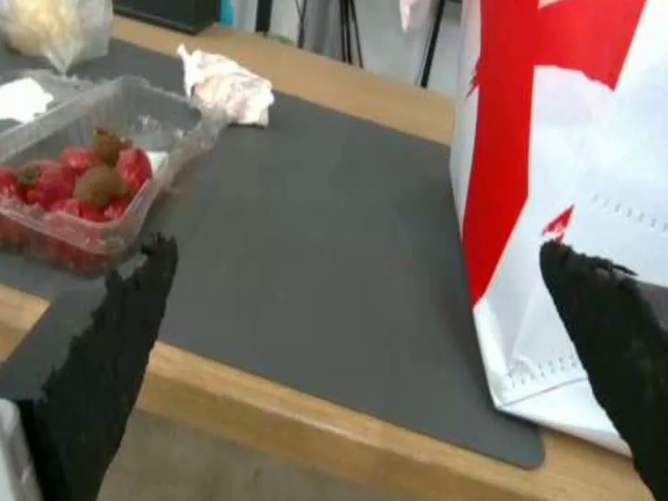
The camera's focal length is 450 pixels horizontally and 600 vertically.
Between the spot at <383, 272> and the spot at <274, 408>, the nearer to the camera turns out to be the spot at <274, 408>.
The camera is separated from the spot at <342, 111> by 57.7 cm.
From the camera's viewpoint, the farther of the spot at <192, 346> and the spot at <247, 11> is the spot at <247, 11>.
